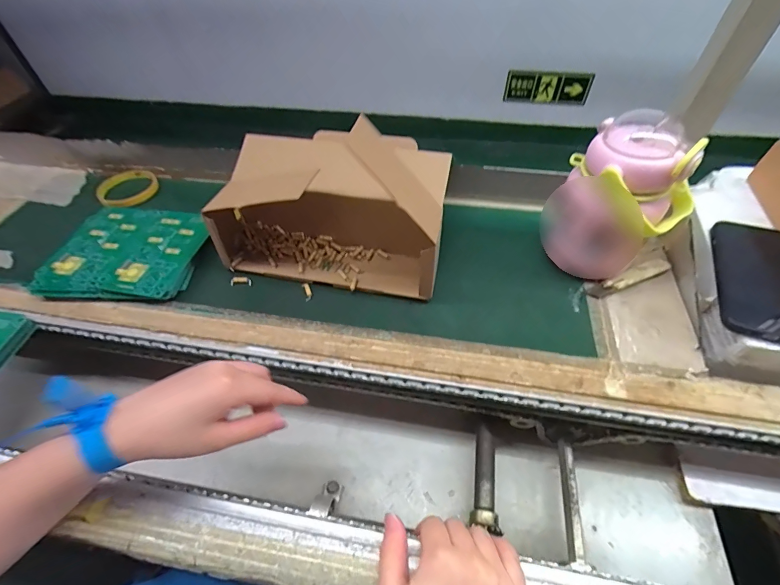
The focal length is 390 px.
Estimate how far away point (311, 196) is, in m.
0.422
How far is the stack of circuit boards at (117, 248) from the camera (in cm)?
51.3
